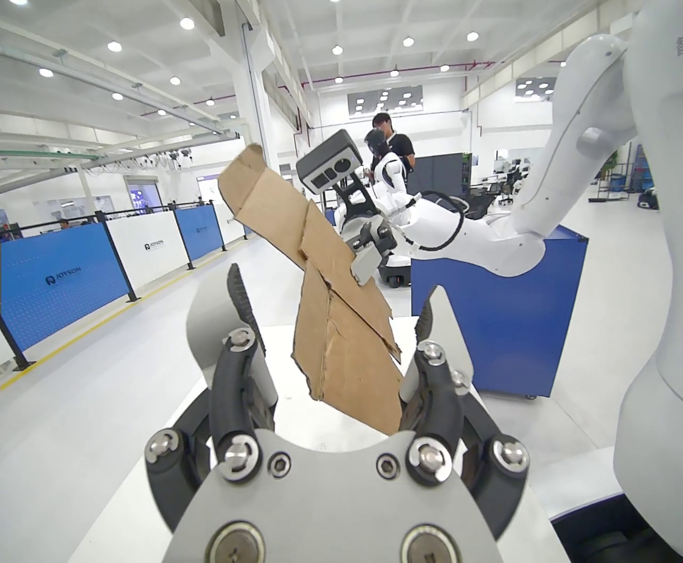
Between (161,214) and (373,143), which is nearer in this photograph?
(373,143)

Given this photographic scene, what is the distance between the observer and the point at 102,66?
3682 millimetres

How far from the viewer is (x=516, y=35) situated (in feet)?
14.73

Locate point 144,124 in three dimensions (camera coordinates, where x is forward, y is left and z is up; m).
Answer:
(5.757, 4.454, 3.890)

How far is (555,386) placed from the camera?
1.23 m

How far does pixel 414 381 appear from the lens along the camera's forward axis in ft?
0.28

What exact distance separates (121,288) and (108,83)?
3.68m

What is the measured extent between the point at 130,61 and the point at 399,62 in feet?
18.74

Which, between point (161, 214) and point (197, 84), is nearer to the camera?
point (161, 214)

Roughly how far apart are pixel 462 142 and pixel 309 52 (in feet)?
13.62

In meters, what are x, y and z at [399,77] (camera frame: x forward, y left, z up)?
(6.219, -1.700, 5.324)

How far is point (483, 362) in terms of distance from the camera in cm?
116.5

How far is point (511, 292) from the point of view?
991mm

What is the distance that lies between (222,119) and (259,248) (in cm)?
384.1

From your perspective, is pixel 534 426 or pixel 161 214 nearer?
pixel 534 426

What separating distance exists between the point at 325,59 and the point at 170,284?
5.76 metres

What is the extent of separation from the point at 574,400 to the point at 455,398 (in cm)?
162.6

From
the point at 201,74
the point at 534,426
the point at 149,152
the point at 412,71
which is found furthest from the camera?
the point at 412,71

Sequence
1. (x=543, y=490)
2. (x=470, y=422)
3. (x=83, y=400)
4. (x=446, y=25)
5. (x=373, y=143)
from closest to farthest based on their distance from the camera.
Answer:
1. (x=470, y=422)
2. (x=543, y=490)
3. (x=83, y=400)
4. (x=373, y=143)
5. (x=446, y=25)

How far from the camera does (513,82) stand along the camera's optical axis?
5634 mm

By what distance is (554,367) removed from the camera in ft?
3.47

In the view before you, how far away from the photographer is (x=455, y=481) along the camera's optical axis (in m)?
0.06

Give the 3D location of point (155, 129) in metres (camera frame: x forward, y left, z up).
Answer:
(5.903, 4.291, 3.832)
